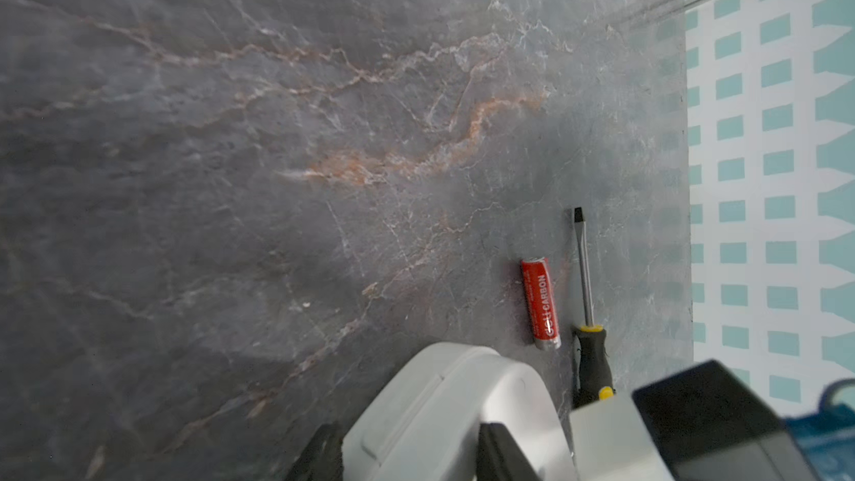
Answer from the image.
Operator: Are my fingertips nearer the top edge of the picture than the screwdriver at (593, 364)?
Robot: No.
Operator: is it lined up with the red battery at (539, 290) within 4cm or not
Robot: No.
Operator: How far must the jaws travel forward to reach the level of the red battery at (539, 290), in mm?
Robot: 92mm.
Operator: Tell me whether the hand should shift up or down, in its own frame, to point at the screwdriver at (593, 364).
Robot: Down.
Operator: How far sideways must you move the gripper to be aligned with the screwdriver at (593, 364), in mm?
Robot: Right: 120mm.
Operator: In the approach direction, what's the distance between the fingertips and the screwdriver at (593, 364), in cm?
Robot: 10.4cm.
